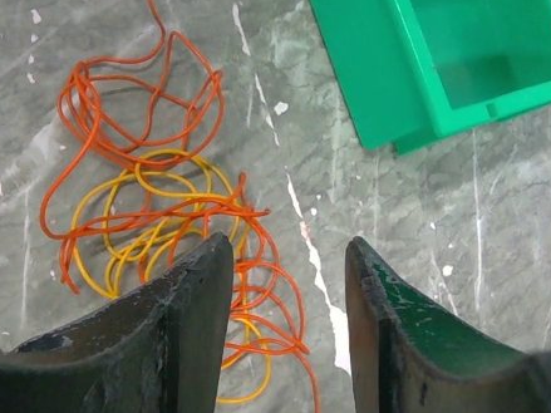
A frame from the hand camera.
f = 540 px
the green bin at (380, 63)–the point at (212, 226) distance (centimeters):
12
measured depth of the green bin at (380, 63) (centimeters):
27
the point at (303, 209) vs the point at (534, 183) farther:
point at (534, 183)
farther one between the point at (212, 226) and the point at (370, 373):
point at (212, 226)
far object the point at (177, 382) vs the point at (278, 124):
point at (278, 124)
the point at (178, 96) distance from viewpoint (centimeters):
28
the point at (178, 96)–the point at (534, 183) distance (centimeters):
25
